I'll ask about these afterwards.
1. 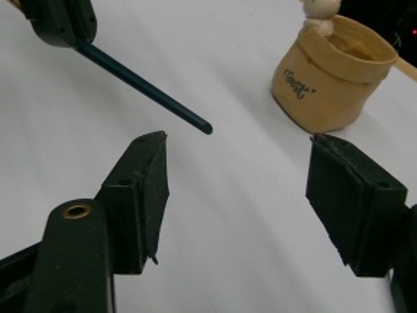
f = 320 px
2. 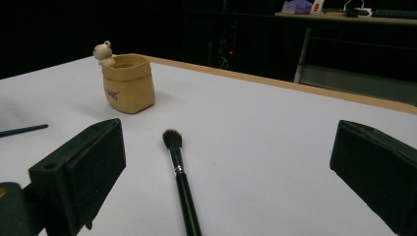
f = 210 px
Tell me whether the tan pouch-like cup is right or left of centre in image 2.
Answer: left
